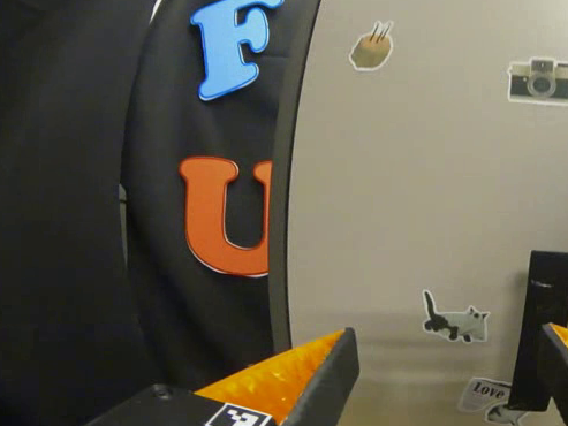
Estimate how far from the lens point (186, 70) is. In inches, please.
35.3 in.

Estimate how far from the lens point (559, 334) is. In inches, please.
4.3 in.

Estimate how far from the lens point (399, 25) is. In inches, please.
10.0 in.

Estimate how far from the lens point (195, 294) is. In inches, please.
36.7 in.

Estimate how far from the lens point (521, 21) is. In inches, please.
7.9 in.

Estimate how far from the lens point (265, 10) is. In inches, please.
33.7 in.

